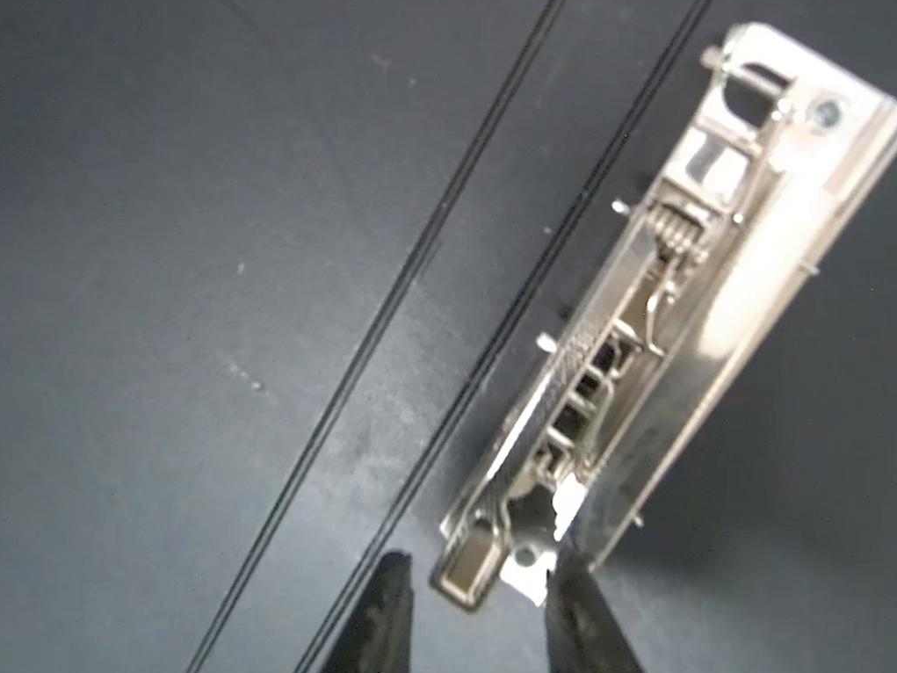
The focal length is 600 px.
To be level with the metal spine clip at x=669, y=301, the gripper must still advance 2.8 centimeters.
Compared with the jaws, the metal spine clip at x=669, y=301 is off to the right.
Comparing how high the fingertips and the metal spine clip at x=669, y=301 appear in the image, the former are lower.
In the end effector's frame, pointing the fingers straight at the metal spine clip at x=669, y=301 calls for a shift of 3.4 centimeters to the right and 3.4 centimeters up.
